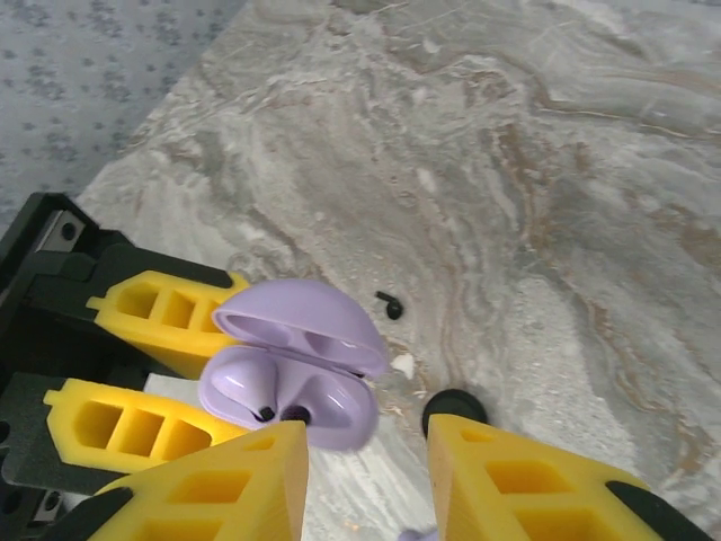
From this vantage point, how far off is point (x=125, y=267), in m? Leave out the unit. 0.130
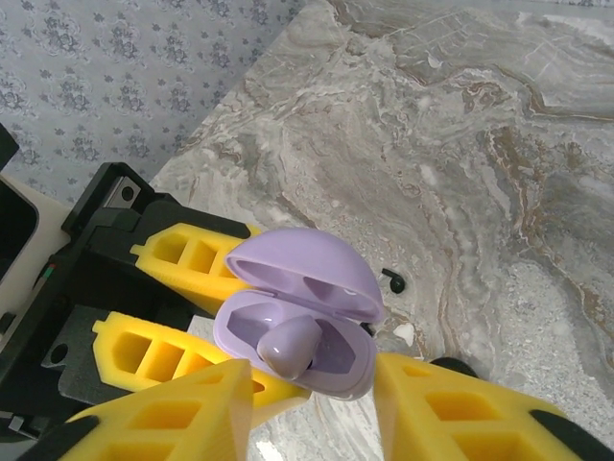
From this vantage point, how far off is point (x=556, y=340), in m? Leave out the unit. 0.302
